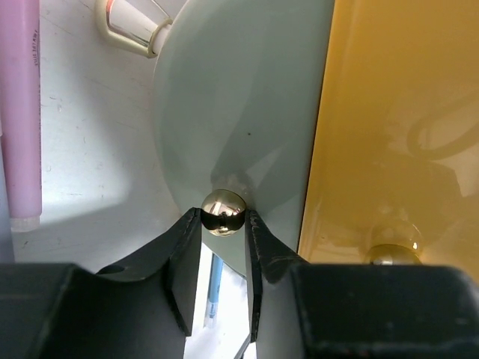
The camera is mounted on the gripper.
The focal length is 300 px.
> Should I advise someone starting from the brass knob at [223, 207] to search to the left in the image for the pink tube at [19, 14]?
yes
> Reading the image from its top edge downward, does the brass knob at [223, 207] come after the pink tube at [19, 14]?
yes
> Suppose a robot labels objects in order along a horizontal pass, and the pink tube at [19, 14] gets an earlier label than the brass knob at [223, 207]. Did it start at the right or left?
left
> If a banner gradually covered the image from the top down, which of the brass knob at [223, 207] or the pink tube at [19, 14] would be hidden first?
the pink tube
